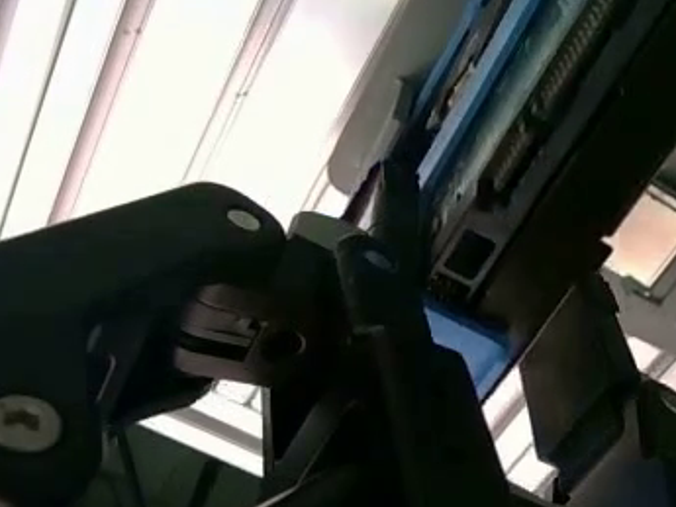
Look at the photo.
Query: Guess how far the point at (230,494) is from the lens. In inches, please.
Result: 58.9in
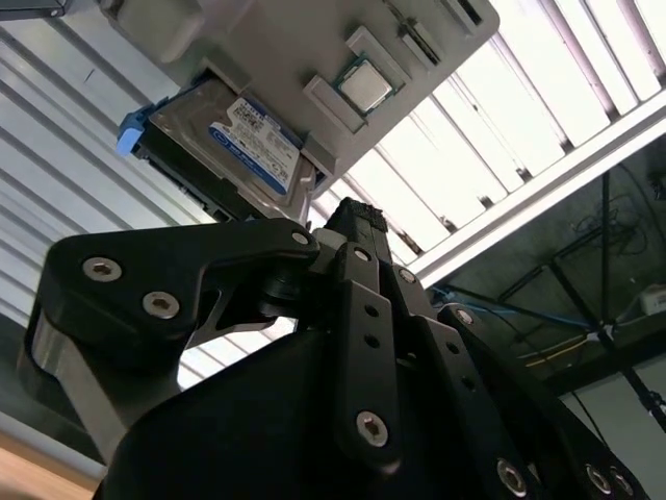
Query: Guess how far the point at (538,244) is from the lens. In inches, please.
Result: 53.1in
